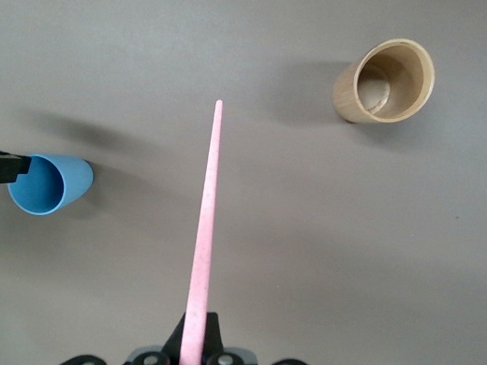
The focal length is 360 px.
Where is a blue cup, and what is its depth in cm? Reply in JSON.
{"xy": [40, 197], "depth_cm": 51.3}
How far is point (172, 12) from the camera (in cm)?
49.7
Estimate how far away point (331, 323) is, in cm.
56.3
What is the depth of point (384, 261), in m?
0.54
